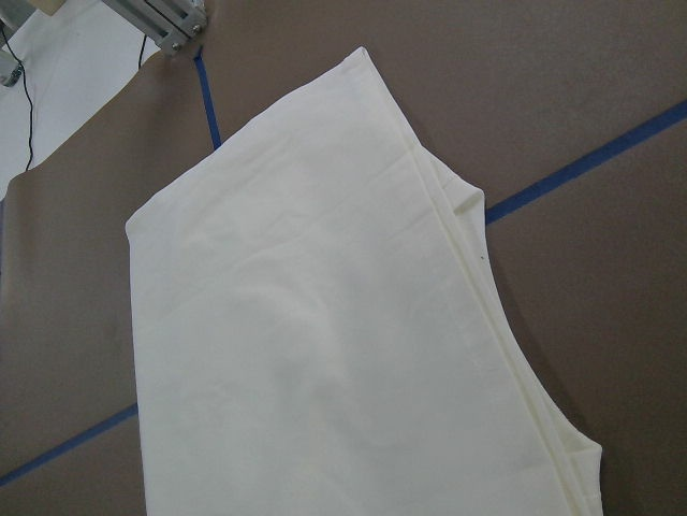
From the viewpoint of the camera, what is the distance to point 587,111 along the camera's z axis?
310 millimetres

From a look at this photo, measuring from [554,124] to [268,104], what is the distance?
264 millimetres

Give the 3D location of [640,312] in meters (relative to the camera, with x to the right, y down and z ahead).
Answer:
(0.158, 0.030, 0.264)

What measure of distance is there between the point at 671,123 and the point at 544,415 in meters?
0.181

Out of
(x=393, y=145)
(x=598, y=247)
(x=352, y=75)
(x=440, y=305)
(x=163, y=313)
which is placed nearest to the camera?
(x=598, y=247)

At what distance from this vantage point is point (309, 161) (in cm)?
42.4

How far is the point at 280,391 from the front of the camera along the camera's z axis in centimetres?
36.4

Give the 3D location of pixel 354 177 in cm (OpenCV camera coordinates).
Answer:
(0.8, -6.2, 39.3)

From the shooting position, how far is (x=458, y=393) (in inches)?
11.75

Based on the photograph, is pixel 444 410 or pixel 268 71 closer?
pixel 444 410

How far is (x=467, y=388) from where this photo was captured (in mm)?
297

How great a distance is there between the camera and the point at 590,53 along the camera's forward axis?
1.049 feet

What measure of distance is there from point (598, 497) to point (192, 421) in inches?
11.54

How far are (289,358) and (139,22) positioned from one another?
1.344 feet

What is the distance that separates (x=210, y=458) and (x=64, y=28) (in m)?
1.049

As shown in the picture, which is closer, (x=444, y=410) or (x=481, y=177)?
(x=444, y=410)

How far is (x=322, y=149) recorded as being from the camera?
0.420 meters

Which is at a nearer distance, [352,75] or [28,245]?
[352,75]

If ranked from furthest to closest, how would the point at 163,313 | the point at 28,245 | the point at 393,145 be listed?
1. the point at 28,245
2. the point at 163,313
3. the point at 393,145

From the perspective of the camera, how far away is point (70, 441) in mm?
485

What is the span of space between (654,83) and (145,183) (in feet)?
1.556

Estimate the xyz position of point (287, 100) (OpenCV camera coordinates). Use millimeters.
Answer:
(-53, -144, 458)

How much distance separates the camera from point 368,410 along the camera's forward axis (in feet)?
1.068
